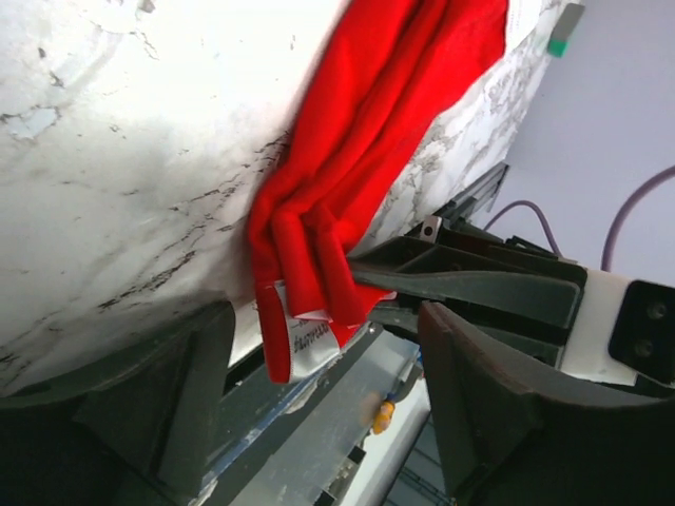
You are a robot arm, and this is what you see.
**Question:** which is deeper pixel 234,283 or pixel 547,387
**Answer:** It would be pixel 234,283.

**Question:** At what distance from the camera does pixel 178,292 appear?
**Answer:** About 12.6 centimetres from the camera.

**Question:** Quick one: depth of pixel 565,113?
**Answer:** 64.7 centimetres from the camera.

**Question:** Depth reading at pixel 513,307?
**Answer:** Depth: 20.0 centimetres.

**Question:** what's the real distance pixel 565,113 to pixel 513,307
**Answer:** Around 58.1 centimetres, point to point.

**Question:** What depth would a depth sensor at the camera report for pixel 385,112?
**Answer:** That's 14.3 centimetres.

